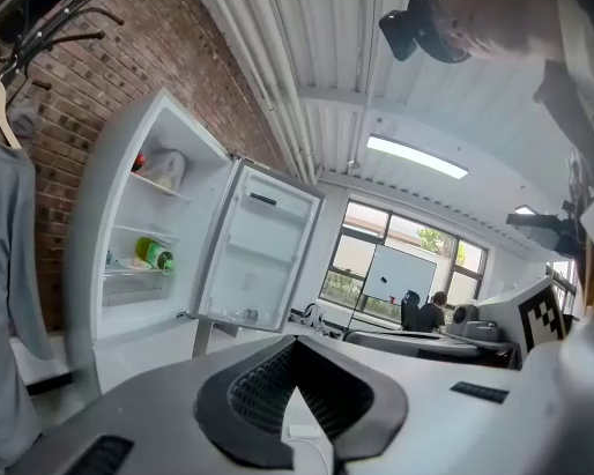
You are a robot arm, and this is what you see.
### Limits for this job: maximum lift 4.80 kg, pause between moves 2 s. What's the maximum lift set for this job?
The maximum lift is set to 4.80 kg.

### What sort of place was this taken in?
It was taken indoors, in a bright workspace with a brick wall and large windows.

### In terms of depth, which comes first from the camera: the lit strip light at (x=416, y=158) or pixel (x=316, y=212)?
Pixel (x=316, y=212).

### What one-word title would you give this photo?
Fridge

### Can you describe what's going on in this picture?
A wide, distorted view shows a bright room with a brick wall, where a fridge stands open with a few items on its shelves. Part of the gripper fills the bottom of the frame, and clothing hangs at the left. Farther back, a person with dark hair is near a whiteboard and some large windows.

